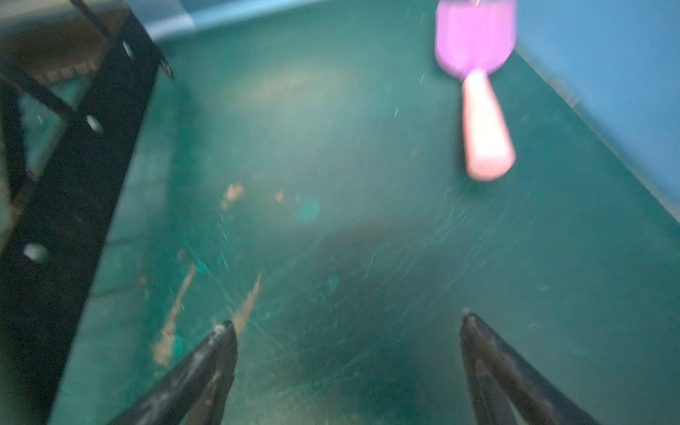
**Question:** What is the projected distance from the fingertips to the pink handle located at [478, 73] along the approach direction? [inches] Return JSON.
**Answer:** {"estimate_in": 6.5}

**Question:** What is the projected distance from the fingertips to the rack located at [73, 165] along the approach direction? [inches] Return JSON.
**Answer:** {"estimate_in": 3.3}

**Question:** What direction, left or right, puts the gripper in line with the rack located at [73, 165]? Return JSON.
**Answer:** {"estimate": "left"}

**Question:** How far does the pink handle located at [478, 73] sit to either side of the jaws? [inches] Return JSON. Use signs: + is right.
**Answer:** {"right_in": 4.8}

